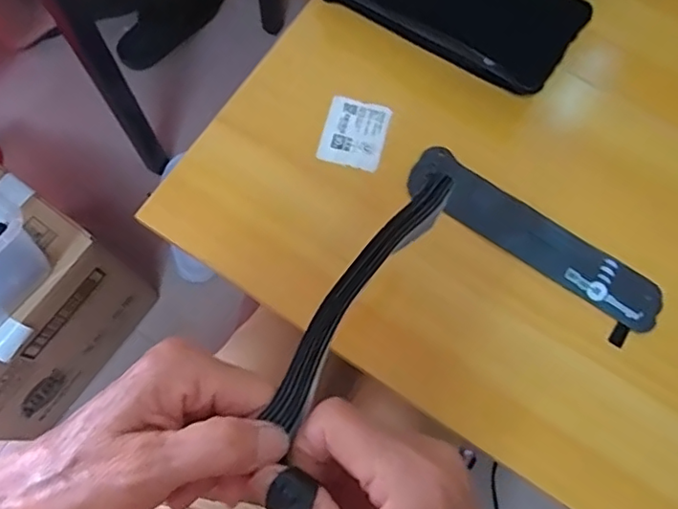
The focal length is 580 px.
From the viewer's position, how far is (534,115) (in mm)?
501

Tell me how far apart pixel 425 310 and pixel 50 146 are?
3.041 feet

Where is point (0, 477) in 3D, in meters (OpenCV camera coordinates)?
(-0.126, 0.083, 0.207)

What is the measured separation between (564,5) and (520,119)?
91 mm

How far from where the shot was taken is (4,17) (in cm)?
104.1

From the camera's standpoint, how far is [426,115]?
19.44 inches

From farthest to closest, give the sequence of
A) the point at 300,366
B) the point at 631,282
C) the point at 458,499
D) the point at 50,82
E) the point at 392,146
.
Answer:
the point at 50,82
the point at 392,146
the point at 631,282
the point at 300,366
the point at 458,499

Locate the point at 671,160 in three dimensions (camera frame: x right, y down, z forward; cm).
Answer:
(27.2, -7.7, 48.6)

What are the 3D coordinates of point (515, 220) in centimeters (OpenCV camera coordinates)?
(13.5, -2.6, 44.9)

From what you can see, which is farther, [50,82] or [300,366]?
[50,82]

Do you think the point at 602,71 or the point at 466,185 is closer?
the point at 466,185

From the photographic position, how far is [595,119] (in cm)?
49.9

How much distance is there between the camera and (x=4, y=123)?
3.461 ft

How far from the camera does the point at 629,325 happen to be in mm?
420

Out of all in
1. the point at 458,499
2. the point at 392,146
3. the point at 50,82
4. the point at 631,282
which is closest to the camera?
the point at 458,499

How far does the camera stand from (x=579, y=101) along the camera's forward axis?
0.502 metres

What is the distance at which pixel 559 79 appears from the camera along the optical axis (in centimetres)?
50.3

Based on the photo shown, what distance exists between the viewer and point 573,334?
419 millimetres

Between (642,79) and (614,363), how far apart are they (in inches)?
9.76

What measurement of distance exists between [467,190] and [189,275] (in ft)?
1.894

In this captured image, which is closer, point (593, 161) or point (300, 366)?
point (300, 366)

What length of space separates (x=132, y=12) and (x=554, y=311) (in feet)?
3.261

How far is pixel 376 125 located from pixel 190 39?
790mm
